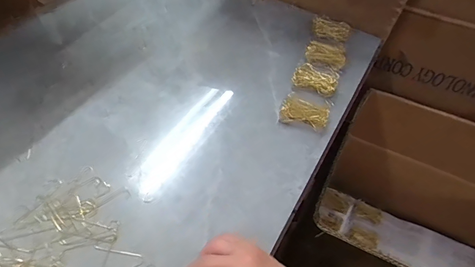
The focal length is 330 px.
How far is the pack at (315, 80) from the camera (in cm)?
54.8
